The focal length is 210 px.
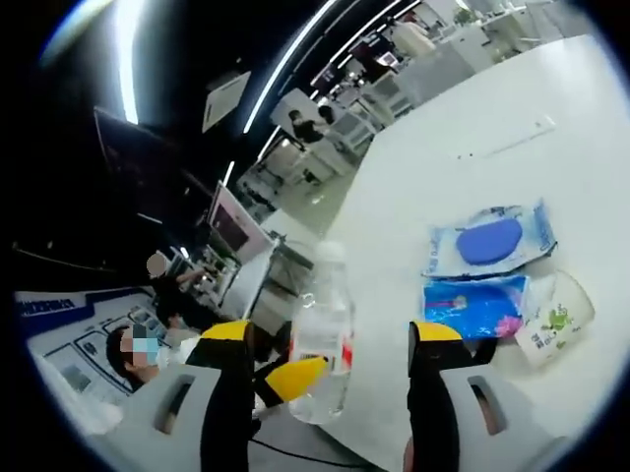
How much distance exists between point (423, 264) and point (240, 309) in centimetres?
46.9

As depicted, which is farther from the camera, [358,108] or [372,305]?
[358,108]

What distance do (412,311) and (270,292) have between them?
5.918 feet

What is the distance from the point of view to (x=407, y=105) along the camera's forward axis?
2136mm

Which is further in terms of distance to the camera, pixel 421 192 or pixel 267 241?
pixel 267 241

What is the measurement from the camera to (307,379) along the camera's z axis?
0.123 metres

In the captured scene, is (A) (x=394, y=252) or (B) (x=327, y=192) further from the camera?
(B) (x=327, y=192)

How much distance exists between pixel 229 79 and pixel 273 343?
134.79 inches

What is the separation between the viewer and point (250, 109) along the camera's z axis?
4036mm

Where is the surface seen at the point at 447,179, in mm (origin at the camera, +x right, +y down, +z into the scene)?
(270, -113, 400)

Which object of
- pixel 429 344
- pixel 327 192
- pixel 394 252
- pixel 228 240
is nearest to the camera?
pixel 429 344

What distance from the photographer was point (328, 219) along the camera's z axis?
3121mm

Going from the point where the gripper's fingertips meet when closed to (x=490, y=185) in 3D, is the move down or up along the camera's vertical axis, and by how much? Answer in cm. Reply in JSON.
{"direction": "up", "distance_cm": 13.7}

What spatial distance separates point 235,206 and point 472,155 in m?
0.630

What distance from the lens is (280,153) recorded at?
4868 mm

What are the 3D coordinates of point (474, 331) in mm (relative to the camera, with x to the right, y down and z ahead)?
(161, 111, 163)

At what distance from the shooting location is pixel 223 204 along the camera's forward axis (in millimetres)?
587

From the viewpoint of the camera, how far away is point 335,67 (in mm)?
2663

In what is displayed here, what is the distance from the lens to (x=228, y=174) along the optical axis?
4957 mm

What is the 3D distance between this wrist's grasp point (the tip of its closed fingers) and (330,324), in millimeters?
35

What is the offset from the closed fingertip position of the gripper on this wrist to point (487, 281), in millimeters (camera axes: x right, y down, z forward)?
(175, 5, 54)

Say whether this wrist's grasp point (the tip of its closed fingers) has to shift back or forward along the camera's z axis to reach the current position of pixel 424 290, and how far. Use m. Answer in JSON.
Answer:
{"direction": "forward", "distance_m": 0.091}

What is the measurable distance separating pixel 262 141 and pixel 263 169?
2.493 ft

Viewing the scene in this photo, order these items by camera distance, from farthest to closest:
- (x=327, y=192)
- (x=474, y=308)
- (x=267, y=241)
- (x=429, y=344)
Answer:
(x=327, y=192) > (x=267, y=241) > (x=474, y=308) > (x=429, y=344)

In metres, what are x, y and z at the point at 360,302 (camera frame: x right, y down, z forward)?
(0.068, 0.146, 0.397)

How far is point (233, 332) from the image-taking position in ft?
0.281

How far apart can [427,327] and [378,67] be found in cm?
310.5
